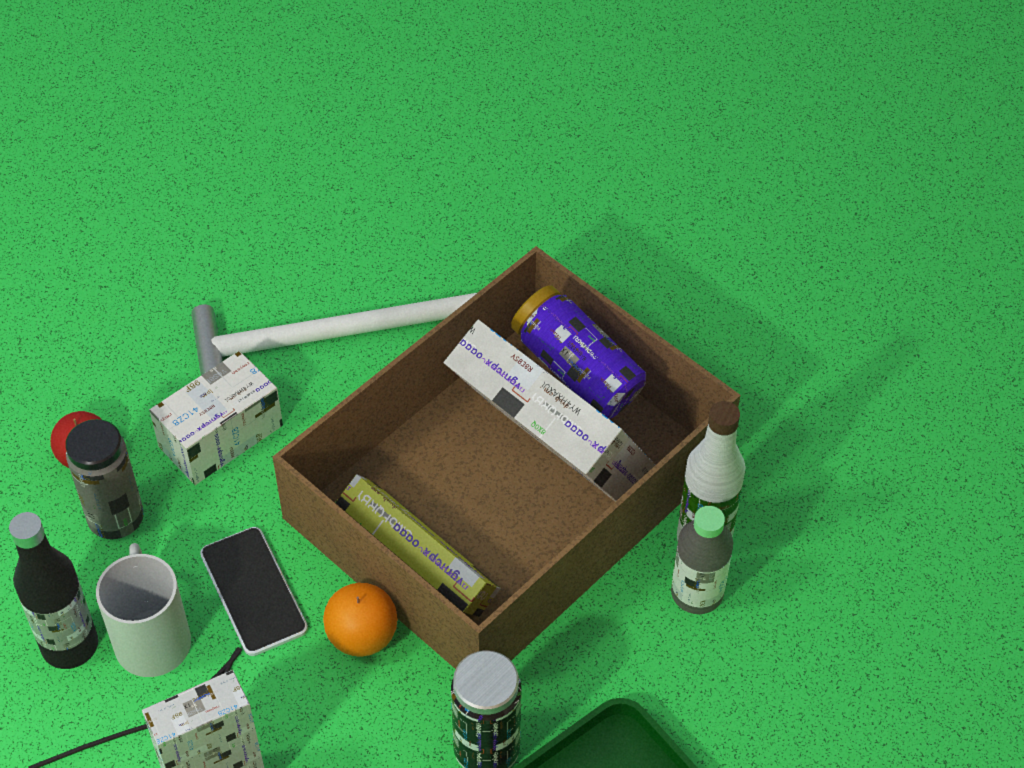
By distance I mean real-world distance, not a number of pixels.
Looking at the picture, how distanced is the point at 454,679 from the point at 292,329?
56.4 centimetres

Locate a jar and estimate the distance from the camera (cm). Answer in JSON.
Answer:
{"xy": [486, 711], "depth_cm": 178.6}

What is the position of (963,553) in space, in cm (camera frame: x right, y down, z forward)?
(48.8, 18.3, 205.9)

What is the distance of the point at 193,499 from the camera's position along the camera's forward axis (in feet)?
6.867

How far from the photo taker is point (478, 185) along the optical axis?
7.777 ft

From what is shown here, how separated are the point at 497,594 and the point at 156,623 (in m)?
0.363

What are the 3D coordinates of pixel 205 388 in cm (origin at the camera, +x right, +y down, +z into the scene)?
(-33.6, 0.5, 209.2)

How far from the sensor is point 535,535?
6.775 ft

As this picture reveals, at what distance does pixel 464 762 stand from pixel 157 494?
18.70 inches

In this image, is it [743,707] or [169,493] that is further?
[169,493]

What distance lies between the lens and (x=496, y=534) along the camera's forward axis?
2.065 metres

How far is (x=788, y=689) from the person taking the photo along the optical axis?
77.18 inches

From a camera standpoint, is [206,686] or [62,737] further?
[62,737]

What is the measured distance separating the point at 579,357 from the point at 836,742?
48.0 centimetres

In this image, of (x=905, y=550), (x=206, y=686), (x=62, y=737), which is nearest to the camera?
(x=206, y=686)

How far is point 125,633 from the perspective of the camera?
1.892 meters

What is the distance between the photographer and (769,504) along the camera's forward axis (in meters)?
2.094

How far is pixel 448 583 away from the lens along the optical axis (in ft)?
6.484
